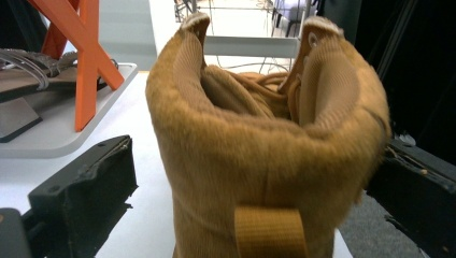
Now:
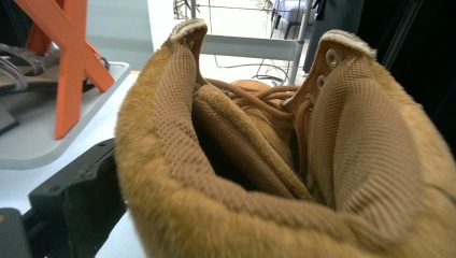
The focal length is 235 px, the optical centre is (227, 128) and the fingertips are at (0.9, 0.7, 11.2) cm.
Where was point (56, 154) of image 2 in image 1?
[77, 144]
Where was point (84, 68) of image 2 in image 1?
[98, 67]
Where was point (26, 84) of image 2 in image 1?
[47, 83]
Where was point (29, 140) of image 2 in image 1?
[52, 133]
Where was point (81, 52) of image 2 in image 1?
[95, 52]
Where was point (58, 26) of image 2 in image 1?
[75, 29]
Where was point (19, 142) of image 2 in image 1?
[43, 135]
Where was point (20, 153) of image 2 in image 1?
[45, 144]
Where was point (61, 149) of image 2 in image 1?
[81, 140]
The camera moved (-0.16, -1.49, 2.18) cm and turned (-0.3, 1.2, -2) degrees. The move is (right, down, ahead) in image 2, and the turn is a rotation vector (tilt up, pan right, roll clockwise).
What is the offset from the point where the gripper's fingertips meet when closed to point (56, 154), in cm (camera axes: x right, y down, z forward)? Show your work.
Match in image 1: (77, 144)
Lens distortion: small
Without the rotation = (77, 144) rotated by (0.3, -1.2, 2) degrees = (70, 138)
Shift in y = 138 - 154 = -16 px
Pixels from centre = 138 - 128 = 10 px
Depth = (focal length * move down - pixels from centre * move ahead) / shift = (235 * (-1.49) - 10 * 2.18) / (-16) = (-350.15 - 21.8) / (-16) = -371.95 / (-16) = 23.2 cm
Right of the camera: about -17.1 cm
Down from the camera: about 2.6 cm
Offset = (right, down, depth) - fingertips = (-17.1, 2.6, 23.2) - (0.9, 0.7, 11.2) = (-18.0, 1.9, 12.0) cm
Is that point where the fingertips would close? no
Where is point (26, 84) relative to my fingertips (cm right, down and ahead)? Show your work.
Match in image 1: (47, 83)
Lens distortion: small
Without the rotation = (47, 83) rotated by (0.3, -1.2, 2) degrees = (41, 75)
Shift in x = 41 - 26 = 15 px
Pixels from centre = 41 - 227 = -186 px
Depth = (focal length * move right - pixels from centre * move ahead) / shift = (235 * (-0.16) - (-186) * 2.18) / 15 = (-37.6 - (-405.48)) / 15 = 367.88 / 15 = 24.5 cm
Right of the camera: about -21.3 cm
Down from the camera: about -4.7 cm
Offset = (right, down, depth) - fingertips = (-21.3, -4.7, 24.5) - (0.9, 0.7, 11.2) = (-22.2, -5.4, 13.3) cm
Is that point where the fingertips would close? no
